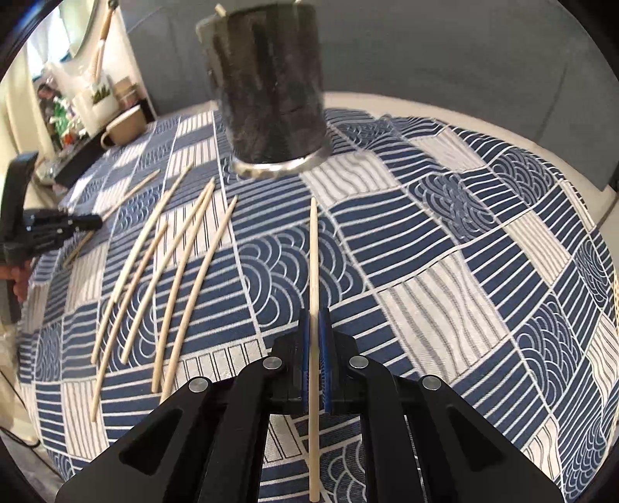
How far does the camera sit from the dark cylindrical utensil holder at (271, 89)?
0.155 meters.
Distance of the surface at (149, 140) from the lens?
0.364 meters.
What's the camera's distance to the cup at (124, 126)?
0.349 meters.
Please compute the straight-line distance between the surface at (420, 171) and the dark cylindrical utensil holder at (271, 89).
0.155 meters.
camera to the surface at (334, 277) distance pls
0.152 meters.
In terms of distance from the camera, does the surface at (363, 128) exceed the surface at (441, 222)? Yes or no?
Yes.
